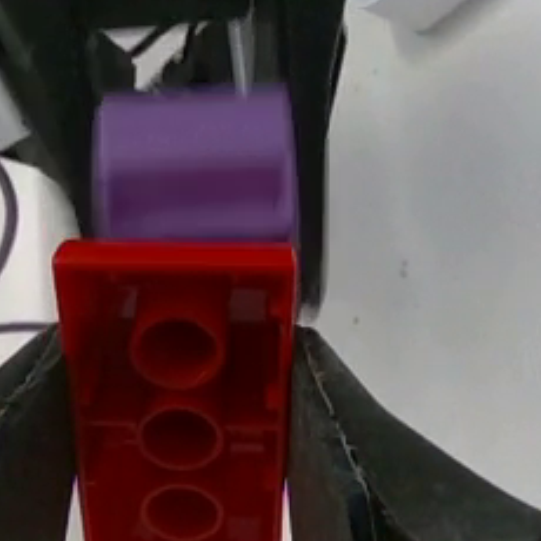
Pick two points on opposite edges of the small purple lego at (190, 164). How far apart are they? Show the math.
Actual size ~ 3.1 cm
Edges: (95, 164), (292, 164)
Size in the image = 292 - 95 = 197 px
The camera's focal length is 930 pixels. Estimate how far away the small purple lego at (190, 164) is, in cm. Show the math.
Distance from the camera = focal length * actual size / size in the image = 930 * 3.1 / 197 = 14.6 cm
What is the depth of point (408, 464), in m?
0.088
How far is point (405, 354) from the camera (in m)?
0.453
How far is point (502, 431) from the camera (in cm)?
39.9
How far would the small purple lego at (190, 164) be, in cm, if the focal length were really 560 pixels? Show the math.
Distance from the camera = focal length * actual size / size in the image = 560 * 3.1 / 197 = 8.8 cm
